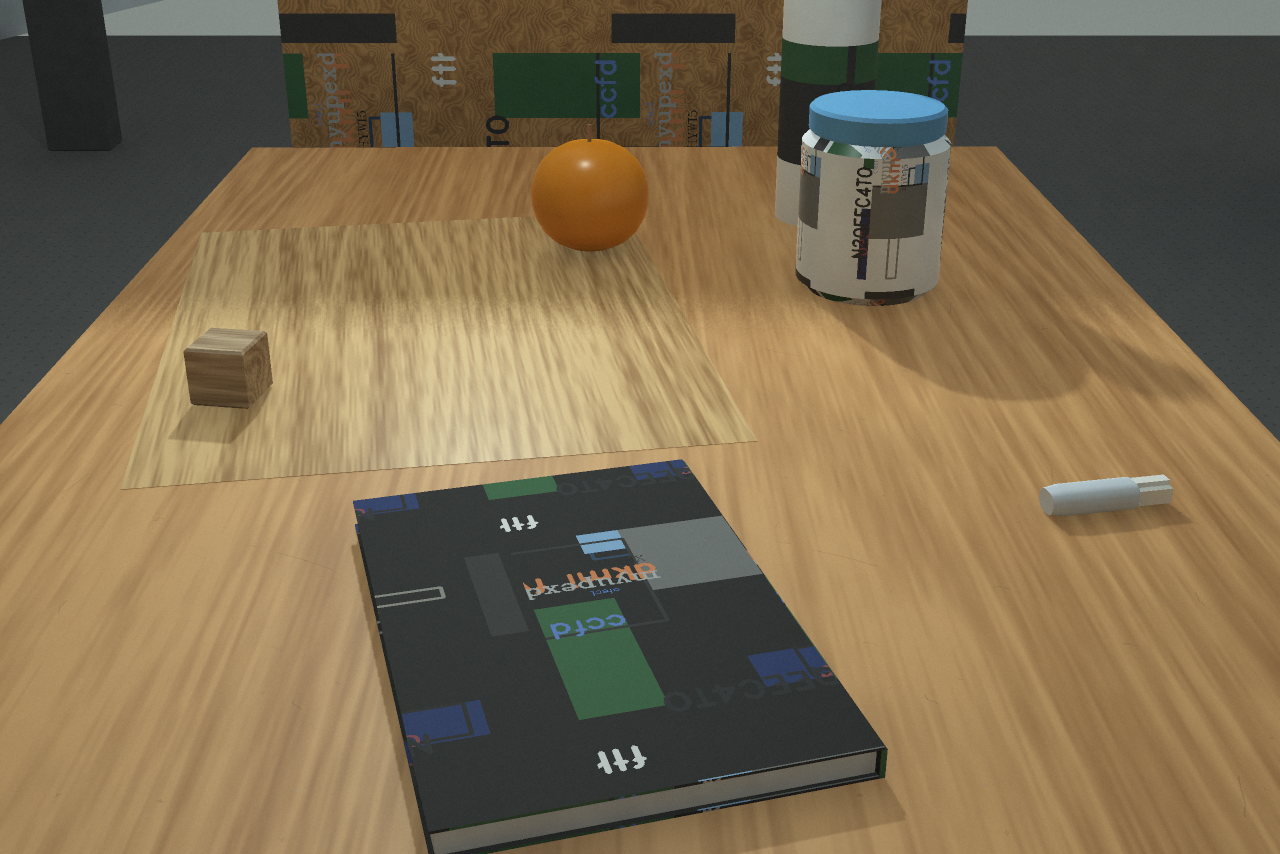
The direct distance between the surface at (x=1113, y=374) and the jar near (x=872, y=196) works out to 156 mm.
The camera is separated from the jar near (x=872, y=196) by 768 mm.
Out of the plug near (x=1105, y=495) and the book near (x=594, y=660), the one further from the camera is the plug.
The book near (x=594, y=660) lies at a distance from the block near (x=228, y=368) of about 281 mm.
